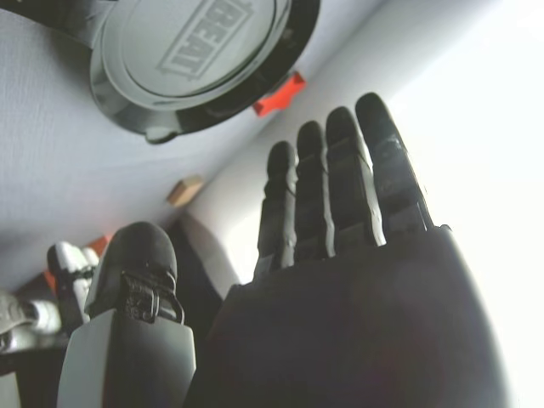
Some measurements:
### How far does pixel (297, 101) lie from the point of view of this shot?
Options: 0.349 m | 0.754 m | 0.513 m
0.349 m

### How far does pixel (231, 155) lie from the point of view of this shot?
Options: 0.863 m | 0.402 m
0.402 m

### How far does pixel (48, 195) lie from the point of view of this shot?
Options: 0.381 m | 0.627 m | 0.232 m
0.232 m

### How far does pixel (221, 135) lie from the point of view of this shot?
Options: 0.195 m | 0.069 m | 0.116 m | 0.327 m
0.327 m

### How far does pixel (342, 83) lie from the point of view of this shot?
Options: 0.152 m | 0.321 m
0.321 m

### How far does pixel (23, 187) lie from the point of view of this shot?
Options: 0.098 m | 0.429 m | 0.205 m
0.205 m

